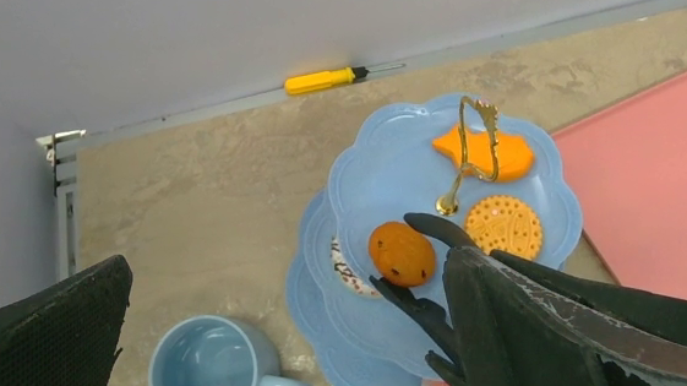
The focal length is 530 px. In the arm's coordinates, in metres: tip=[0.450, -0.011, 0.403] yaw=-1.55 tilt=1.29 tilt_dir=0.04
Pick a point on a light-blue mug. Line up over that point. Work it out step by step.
Light-blue mug: at (218, 385)
Spot straight below the gripper: (348, 380)
Offset right in the picture ≈ -0.121 m
Offset up in the picture ≈ -0.003 m
Picture right, in the arm's axes = (cos(yaw), sin(yaw)) = (cos(-1.55), sin(-1.55)) = (0.021, -1.000)
Picture up, in the arm's axes = (-sin(yaw), cos(yaw)) = (1.000, 0.021)
Move = offset right × picture right + offset up × picture up = -0.121 × (0.021, -1.000) + (-0.003) × (1.000, 0.021) = (-0.006, 0.121) m
New position = tip + move = (0.450, -0.011) + (-0.006, 0.121) = (0.444, 0.110) m
Distance to move = √((-0.006)² + 0.121²) = 0.121 m
Lined up already (within 0.02 m)? 0.121 ≥ 0.02, so no
